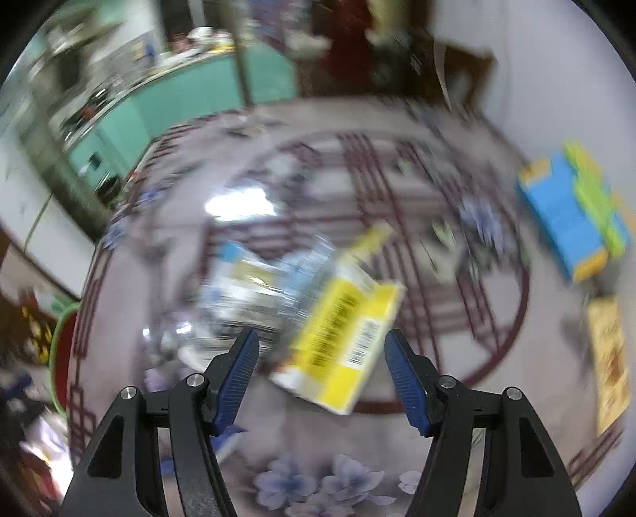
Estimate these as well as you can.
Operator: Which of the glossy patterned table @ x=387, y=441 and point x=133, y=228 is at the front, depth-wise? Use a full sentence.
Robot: Comparing how far the glossy patterned table @ x=387, y=441 and point x=133, y=228 are from the camera, the nearer is the glossy patterned table @ x=387, y=441.
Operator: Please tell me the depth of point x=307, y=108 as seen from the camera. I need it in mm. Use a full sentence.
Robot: The distance from the camera to point x=307, y=108 is 461 mm.
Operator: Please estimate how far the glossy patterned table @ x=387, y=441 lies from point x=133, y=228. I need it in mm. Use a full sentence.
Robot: Measured in 3D, the distance from the glossy patterned table @ x=387, y=441 to point x=133, y=228 is 435 mm.
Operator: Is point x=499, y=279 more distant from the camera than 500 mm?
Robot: no
